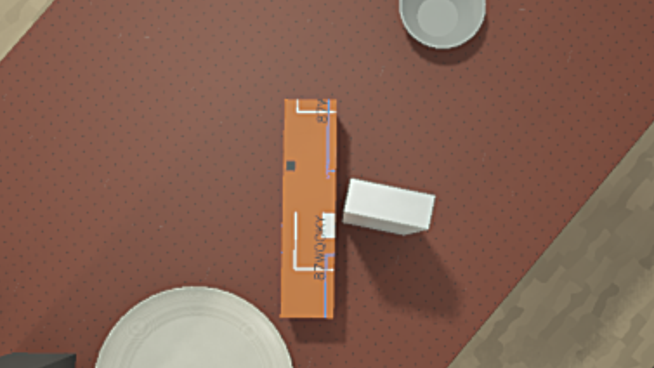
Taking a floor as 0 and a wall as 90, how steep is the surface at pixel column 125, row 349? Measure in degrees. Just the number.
23

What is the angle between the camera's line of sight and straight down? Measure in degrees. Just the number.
5

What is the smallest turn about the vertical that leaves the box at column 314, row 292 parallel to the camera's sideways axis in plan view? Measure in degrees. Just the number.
89

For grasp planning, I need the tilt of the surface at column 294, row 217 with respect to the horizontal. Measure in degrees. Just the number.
0

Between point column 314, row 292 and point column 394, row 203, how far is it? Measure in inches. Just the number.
7.8

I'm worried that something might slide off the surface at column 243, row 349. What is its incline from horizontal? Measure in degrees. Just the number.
1

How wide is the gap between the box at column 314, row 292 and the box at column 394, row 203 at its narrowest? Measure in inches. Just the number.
0.4

